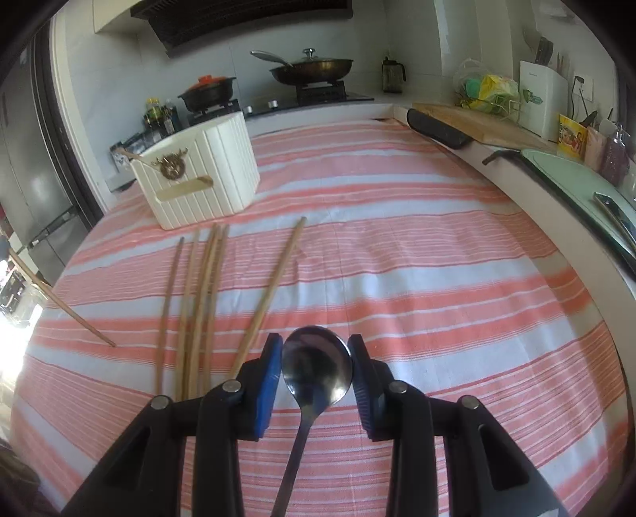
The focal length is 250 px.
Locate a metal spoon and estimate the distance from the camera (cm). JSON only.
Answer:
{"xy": [315, 365], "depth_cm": 10.2}

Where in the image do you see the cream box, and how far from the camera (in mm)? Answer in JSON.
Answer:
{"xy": [198, 175], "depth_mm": 269}

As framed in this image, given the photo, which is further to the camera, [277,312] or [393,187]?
[393,187]

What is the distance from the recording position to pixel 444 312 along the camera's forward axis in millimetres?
170

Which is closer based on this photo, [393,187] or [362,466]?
[362,466]

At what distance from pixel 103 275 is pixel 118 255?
0.140 ft

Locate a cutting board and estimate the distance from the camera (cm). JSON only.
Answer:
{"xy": [469, 119], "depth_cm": 34.5}

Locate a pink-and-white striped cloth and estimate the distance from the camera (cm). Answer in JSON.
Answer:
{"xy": [417, 259], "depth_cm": 21.3}

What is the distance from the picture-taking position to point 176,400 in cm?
14.8

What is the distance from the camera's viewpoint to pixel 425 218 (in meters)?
0.252

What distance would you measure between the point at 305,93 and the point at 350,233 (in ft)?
2.607

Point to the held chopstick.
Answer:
(59,302)

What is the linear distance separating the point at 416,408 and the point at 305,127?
0.713 metres

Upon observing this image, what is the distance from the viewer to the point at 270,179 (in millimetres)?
374

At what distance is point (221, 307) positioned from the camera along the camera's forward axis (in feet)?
0.683

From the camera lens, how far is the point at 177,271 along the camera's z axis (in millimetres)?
253

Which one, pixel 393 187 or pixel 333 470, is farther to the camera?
pixel 393 187

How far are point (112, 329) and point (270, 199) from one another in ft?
0.885

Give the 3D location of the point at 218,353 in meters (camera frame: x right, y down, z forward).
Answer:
(-0.075, 0.062, 0.176)

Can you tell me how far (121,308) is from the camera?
0.226m

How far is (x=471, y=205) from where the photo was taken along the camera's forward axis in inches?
10.33

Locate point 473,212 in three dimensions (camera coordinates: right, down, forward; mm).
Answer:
(199, -77, 250)
